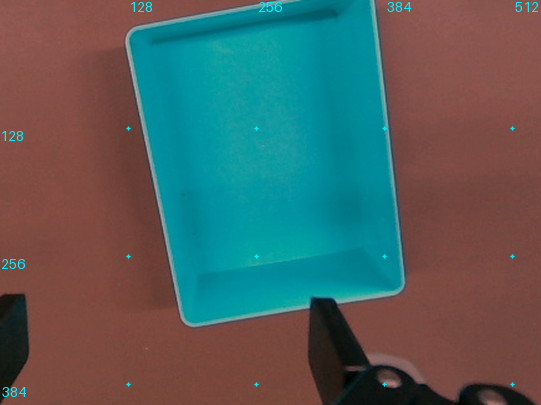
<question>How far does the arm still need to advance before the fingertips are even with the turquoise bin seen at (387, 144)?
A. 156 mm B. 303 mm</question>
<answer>B</answer>
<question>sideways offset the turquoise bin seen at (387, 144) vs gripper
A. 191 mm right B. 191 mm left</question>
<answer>A</answer>
